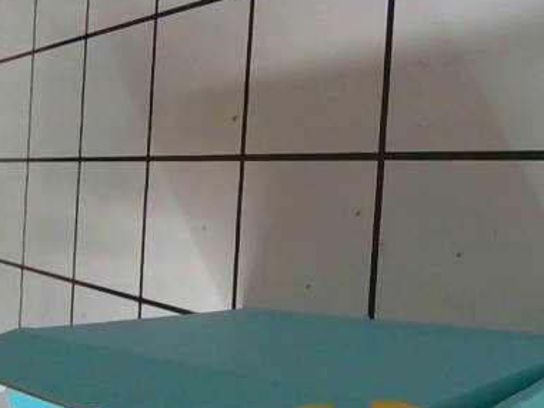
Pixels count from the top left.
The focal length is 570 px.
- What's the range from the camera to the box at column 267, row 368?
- About 16.4 centimetres.
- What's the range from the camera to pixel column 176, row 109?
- About 39.0 centimetres.
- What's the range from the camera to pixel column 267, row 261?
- About 32.1 centimetres.
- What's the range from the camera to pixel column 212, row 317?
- About 28.8 centimetres.
